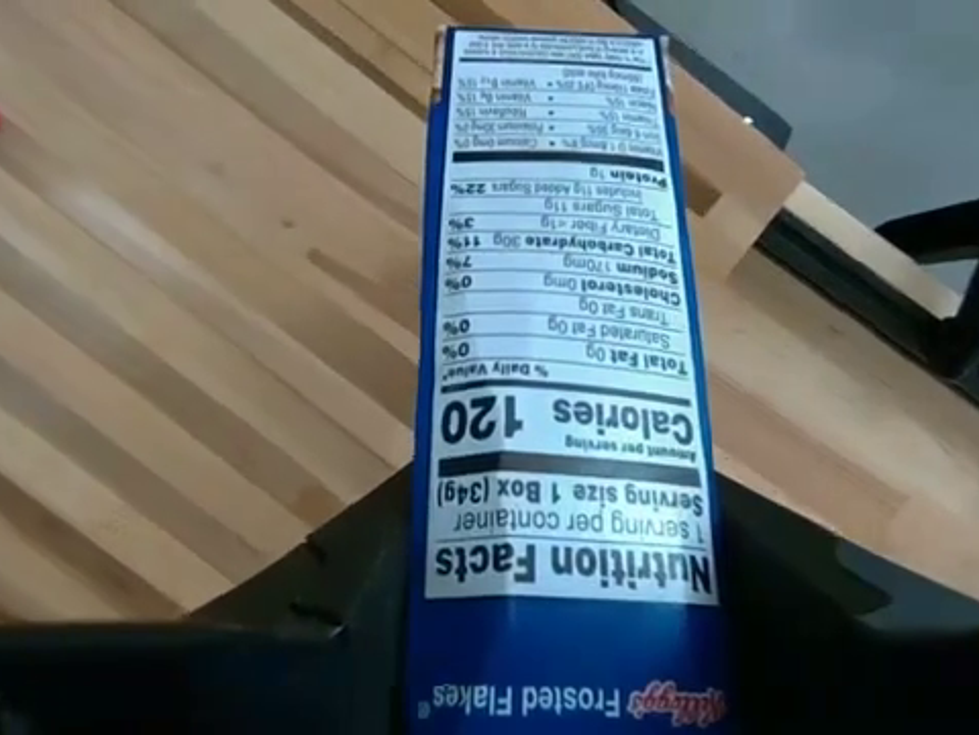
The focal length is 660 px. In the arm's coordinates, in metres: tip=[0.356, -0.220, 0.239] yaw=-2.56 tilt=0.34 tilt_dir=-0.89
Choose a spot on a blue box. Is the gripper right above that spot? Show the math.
Blue box: pixel (555, 388)
Where the gripper would land: (556, 480)
Offset right in the picture ≈ -0.002 m
Offset up in the picture ≈ 0.017 m
Picture right, in the arm's axes = (cos(yaw), sin(yaw)) = (cos(-2.56), sin(-2.56)) = (-0.836, -0.549)
Picture up, in the arm's axes = (-sin(yaw), cos(yaw)) = (0.549, -0.836)
Move = offset right × picture right + offset up × picture up = -0.002 × (-0.836, -0.549) + 0.017 × (0.549, -0.836) = (0.011, -0.013) m
New position = tip + move = (0.356, -0.220) + (0.011, -0.013) = (0.367, -0.233) m
Distance to move = √(0.011² + (-0.013)²) = 0.017 m
Lined up (within 0.02 m)? 0.017 < 0.02, so yes
